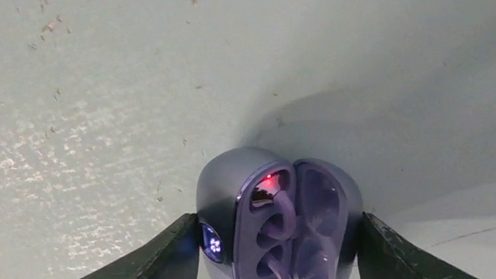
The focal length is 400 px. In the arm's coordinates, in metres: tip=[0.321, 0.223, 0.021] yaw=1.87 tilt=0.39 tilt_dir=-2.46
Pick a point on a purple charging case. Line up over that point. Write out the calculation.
Purple charging case: pixel (279, 207)
Going straight down, the gripper lands at: (279, 220)
Offset right in the picture: about 0.002 m
Offset up in the picture: about 0.016 m
Picture right, in the arm's axes = (cos(yaw), sin(yaw)) = (cos(1.87), sin(1.87)) = (-0.295, 0.956)
Picture up, in the arm's axes = (-sin(yaw), cos(yaw)) = (-0.956, -0.295)
Move = offset right * picture right + offset up * picture up = 0.002 * (-0.295, 0.956) + 0.016 * (-0.956, -0.295) = (-0.016, -0.003) m
Goal = tip + move = (0.321, 0.223) + (-0.016, -0.003) = (0.305, 0.220) m
Distance to move = sqrt((-0.016)^2 + (-0.003)^2) = 0.016 m
Already lined up (within 0.02 m)? 0.016 < 0.02, so yes
